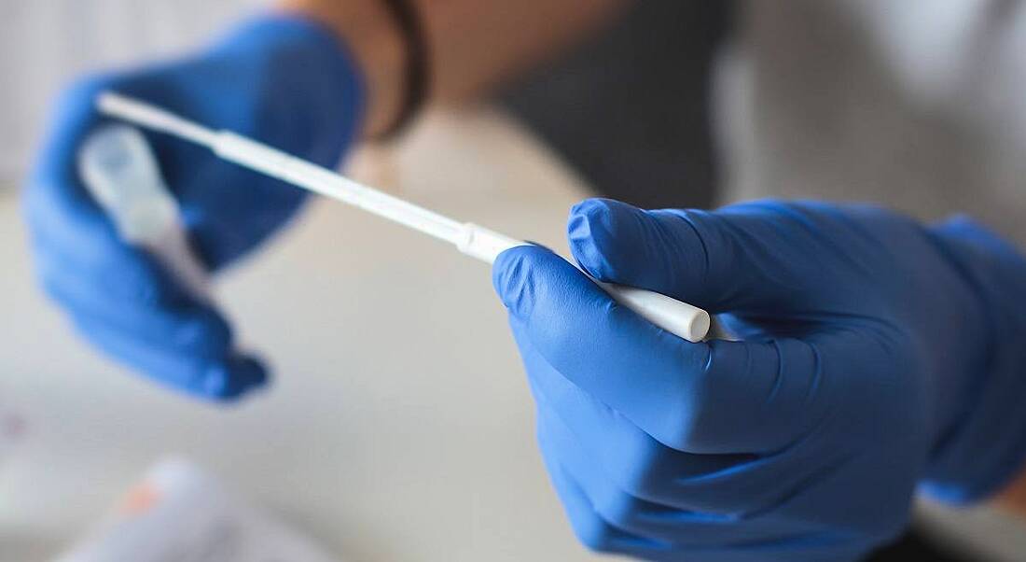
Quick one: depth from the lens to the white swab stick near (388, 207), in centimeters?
about 35.6 centimeters
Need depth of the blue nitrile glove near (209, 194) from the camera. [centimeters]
about 49.7 centimeters
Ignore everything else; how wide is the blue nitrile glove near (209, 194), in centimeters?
about 8.9 centimeters
